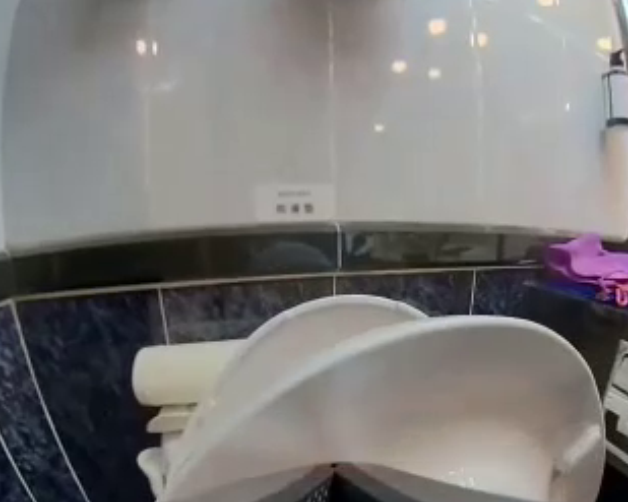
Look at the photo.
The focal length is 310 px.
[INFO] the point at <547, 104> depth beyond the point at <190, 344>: 9.6 centimeters
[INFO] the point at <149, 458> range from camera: 28.2 centimeters
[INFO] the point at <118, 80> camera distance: 34.4 centimeters
